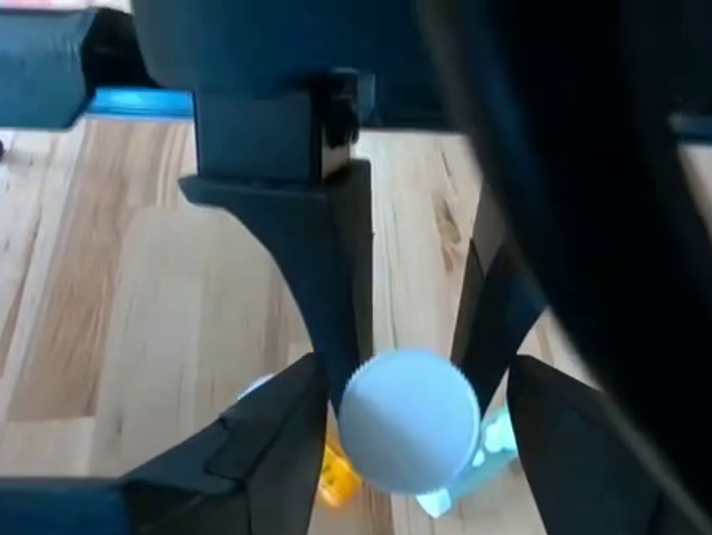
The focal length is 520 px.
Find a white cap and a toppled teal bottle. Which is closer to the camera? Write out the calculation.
White cap: at (411, 405), depth ≈ 9.1 cm
Toppled teal bottle: at (495, 454), depth ≈ 23.9 cm
Depths: 9.1 < 23.9
Closer to the camera: white cap
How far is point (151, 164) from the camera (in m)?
0.31
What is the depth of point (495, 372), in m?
0.12
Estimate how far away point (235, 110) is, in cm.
9.0
